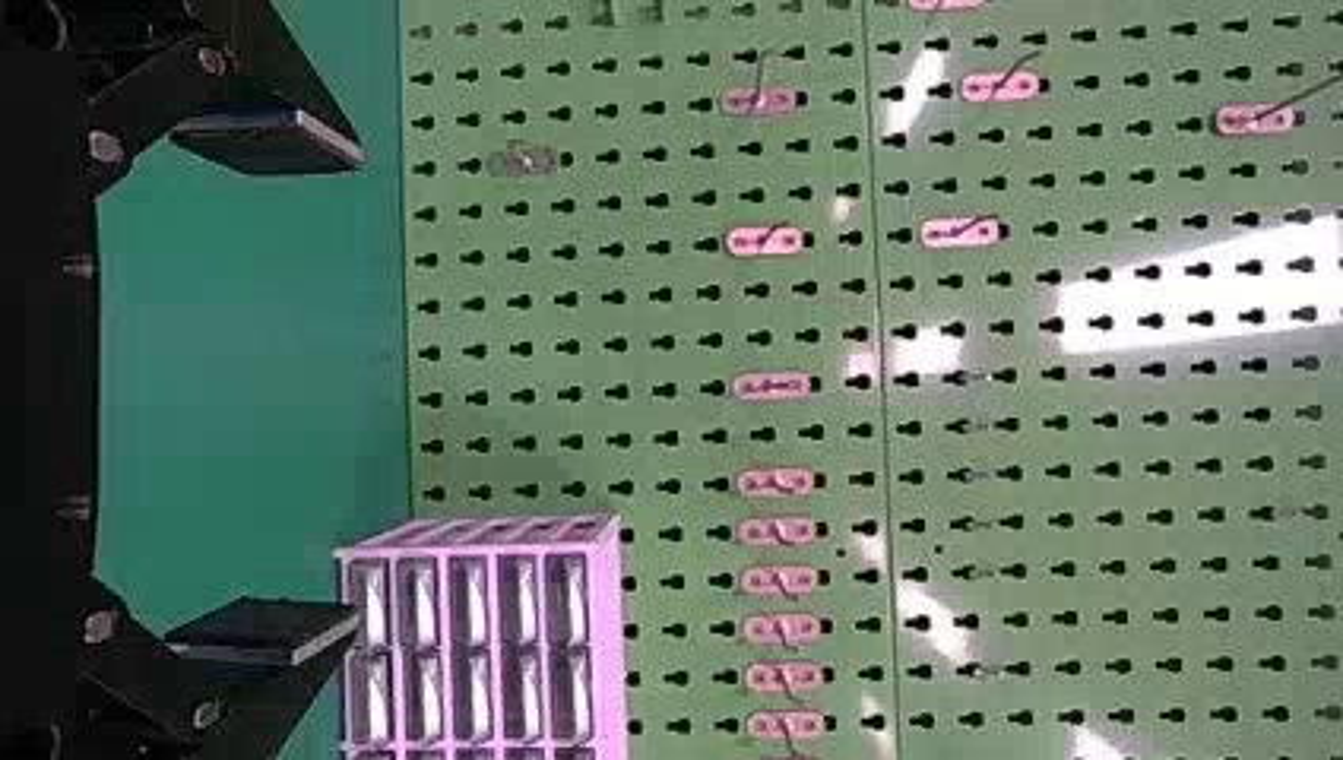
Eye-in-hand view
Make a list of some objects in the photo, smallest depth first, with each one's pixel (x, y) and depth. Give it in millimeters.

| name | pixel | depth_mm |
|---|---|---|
| pink pegboard hook | [1230, 118] | 684 |
| pink pegboard hook | [970, 229] | 697 |
| green pegboard | [939, 384] | 697 |
| pink pegboard hook | [768, 723] | 698 |
| pink pegboard hook | [783, 631] | 698 |
| pink pegboard hook | [787, 676] | 698 |
| pink pegboard hook | [799, 581] | 698 |
| pink pegboard hook | [980, 87] | 701 |
| pink pegboard hook | [761, 530] | 702 |
| pink pegboard hook | [755, 482] | 705 |
| pink pegboard hook | [777, 384] | 705 |
| pink pegboard hook | [768, 239] | 706 |
| pink pegboard hook | [736, 102] | 716 |

